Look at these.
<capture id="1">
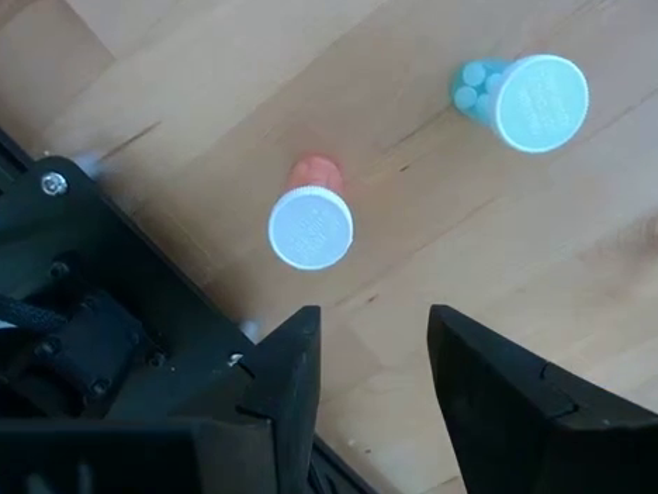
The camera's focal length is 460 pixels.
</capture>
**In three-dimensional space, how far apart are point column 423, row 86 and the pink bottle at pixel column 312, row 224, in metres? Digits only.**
0.083

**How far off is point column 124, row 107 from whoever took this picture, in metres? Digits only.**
0.186

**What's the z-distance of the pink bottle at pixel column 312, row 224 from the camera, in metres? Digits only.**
0.141

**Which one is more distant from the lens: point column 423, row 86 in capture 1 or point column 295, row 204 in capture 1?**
point column 423, row 86 in capture 1

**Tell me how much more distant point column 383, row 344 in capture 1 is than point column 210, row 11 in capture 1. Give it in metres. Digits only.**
0.069

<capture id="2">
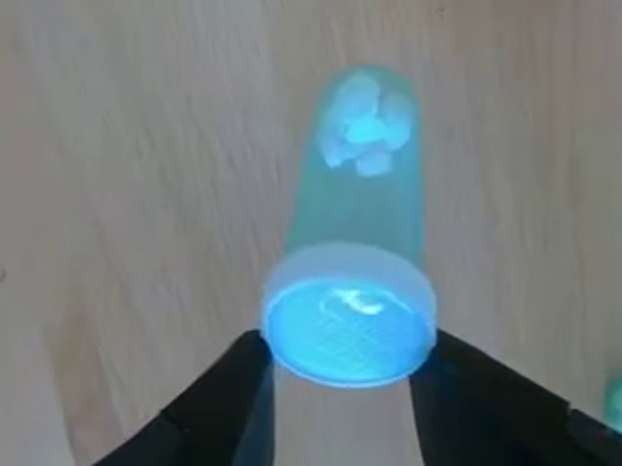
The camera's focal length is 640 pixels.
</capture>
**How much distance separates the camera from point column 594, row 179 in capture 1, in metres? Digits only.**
0.200

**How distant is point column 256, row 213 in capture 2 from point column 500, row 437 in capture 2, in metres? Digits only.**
0.095

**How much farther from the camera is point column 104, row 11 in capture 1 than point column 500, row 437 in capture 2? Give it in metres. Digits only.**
0.098

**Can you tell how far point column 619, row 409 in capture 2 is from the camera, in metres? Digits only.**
0.157

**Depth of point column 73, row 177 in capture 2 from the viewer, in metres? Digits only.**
0.157

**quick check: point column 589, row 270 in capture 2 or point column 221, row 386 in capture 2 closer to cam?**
point column 221, row 386 in capture 2

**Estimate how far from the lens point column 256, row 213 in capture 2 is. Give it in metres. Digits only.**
0.156

